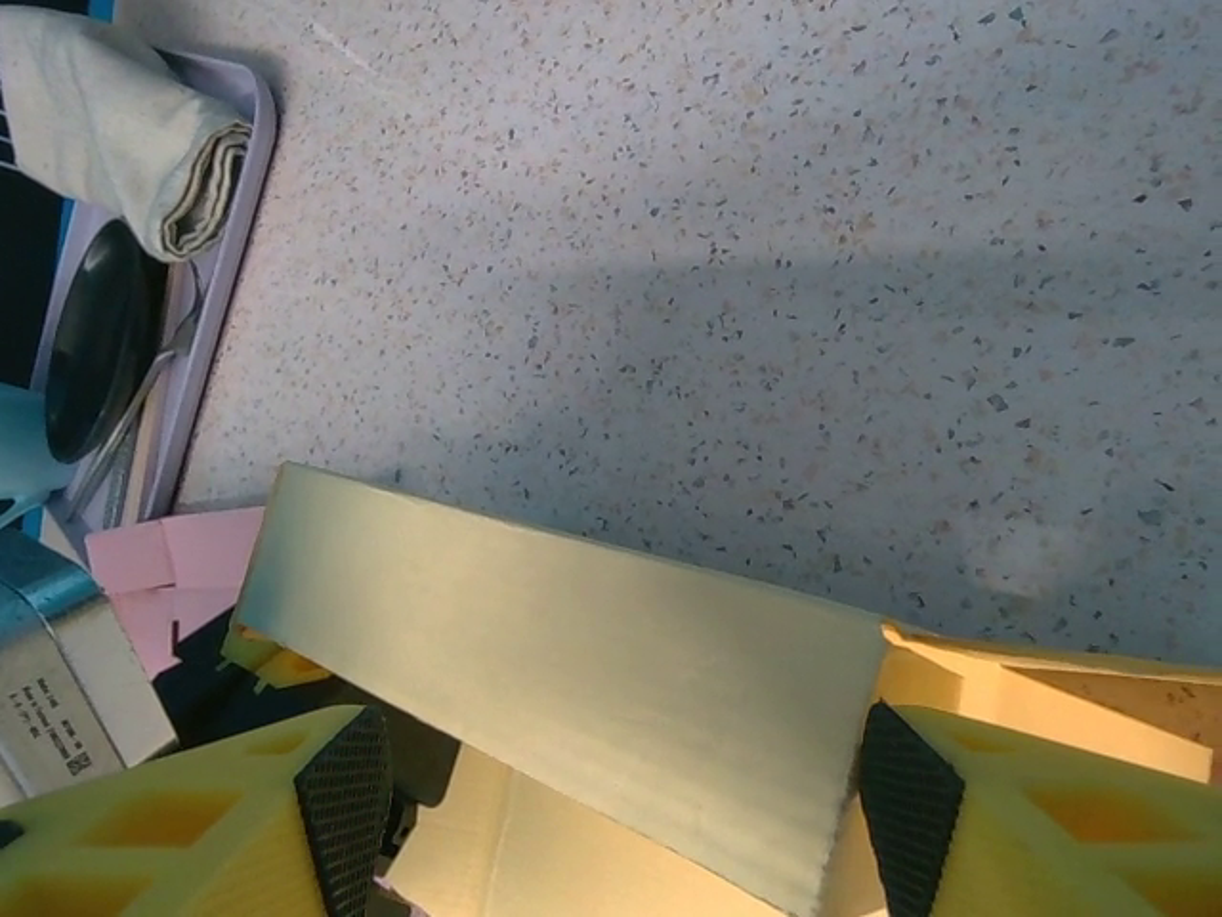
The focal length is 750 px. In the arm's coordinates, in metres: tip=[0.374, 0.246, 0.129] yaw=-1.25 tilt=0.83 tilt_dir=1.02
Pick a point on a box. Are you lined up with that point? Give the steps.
Box: at (655, 715)
Where the gripper would land if lowered straight down: (696, 720)
Error right in the picture ≈ -0.007 m
Error up in the picture ≈ 0.000 m
Picture right, in the arm's axes = (cos(yaw), sin(yaw)) = (cos(-1.25), sin(-1.25)) = (0.315, -0.949)
Picture up, in the arm's axes = (-sin(yaw), cos(yaw)) = (0.949, 0.315)
Move = error right × picture right + error up × picture up = -0.007 × (0.315, -0.949) + 0.000 × (0.949, 0.315) = (-0.002, 0.007) m
Goal = tip + move = (0.374, 0.246) + (-0.002, 0.007) = (0.372, 0.253) m
Distance to move = √((-0.002)² + 0.007²) = 0.007 m
Lined up (within 0.02 m)? 0.007 < 0.02, so yes
